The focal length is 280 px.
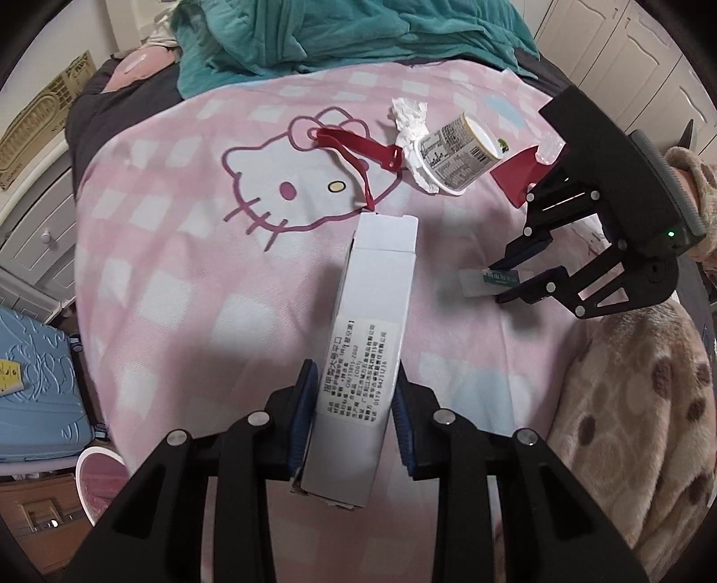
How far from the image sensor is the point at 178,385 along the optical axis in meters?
0.151

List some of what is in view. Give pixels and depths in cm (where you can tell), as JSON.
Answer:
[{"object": "blue suitcase", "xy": [32, 385]}, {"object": "pink-lined bin", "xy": [98, 484]}, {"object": "beige spotted fleece", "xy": [636, 403]}, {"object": "teal blanket", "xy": [358, 35]}, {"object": "red card", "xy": [515, 172], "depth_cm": 25.4}, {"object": "pink Hello Kitty blanket", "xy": [179, 278], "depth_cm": 17.2}]

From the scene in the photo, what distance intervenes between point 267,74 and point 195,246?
0.294 m

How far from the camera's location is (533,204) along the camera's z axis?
0.170 meters

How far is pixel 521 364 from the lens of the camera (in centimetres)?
18.4

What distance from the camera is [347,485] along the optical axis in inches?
3.37

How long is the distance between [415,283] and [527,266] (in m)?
0.117

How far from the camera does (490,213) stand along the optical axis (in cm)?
23.1

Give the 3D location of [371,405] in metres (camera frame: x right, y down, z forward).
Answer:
(0.006, 0.039, 0.098)

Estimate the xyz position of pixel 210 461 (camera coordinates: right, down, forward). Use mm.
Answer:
(-42, 46, 62)

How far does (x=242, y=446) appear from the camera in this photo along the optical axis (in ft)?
0.209

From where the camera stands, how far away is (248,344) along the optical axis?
167 millimetres

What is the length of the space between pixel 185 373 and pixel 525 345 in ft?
0.830

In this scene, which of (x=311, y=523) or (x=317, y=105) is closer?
(x=311, y=523)

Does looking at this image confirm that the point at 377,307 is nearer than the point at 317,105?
Yes

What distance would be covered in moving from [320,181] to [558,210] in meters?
0.186

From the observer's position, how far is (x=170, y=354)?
0.156 metres

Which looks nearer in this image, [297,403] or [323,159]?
[297,403]
